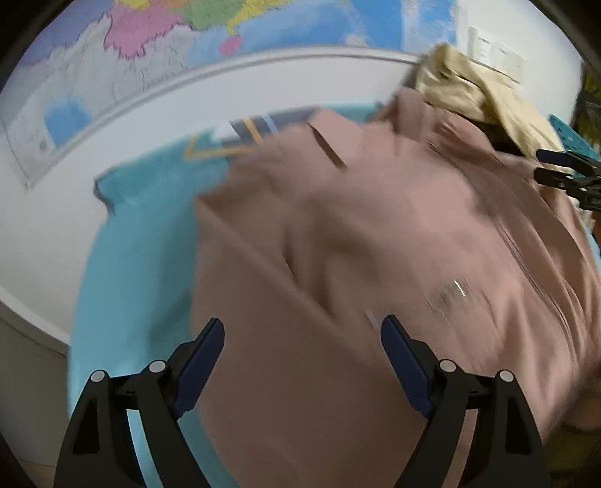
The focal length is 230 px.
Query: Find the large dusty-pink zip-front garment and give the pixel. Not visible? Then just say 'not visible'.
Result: x=375, y=233
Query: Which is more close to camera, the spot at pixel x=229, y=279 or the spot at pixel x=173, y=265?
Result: The spot at pixel x=229, y=279.
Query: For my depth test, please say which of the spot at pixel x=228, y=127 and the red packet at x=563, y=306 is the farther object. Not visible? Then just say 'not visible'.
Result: not visible
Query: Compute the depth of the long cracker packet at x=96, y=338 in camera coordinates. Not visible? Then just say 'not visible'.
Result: not visible
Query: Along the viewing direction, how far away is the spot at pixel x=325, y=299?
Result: 7.3 in.
